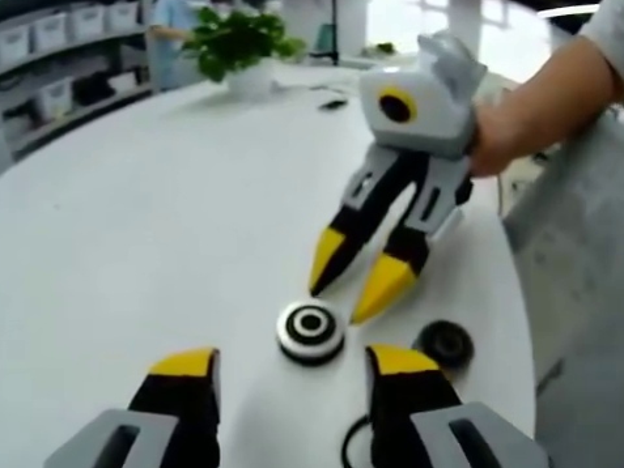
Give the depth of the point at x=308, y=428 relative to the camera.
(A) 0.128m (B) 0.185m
(A)
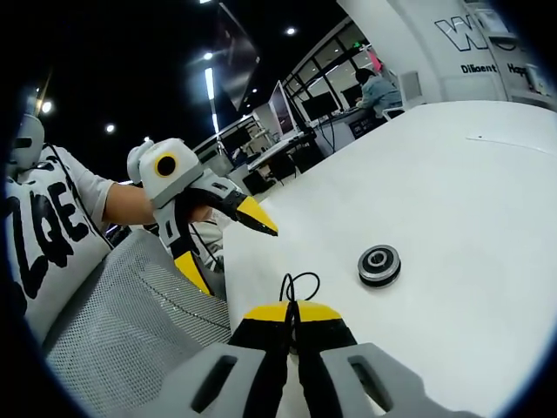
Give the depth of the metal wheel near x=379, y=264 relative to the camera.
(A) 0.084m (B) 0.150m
(B)
